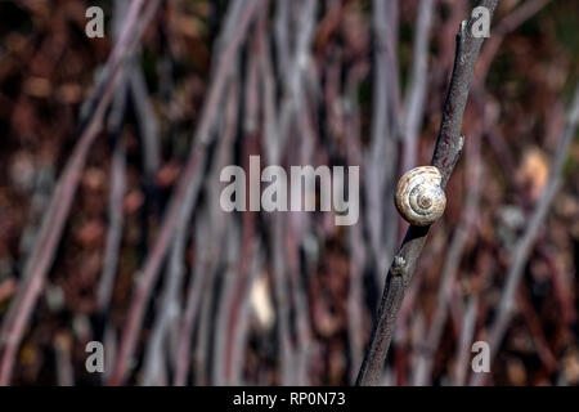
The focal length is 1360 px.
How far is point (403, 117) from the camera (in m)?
0.517
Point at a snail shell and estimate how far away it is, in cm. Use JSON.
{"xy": [421, 196], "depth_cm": 36.4}
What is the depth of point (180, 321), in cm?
52.9
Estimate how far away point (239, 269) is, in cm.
51.6
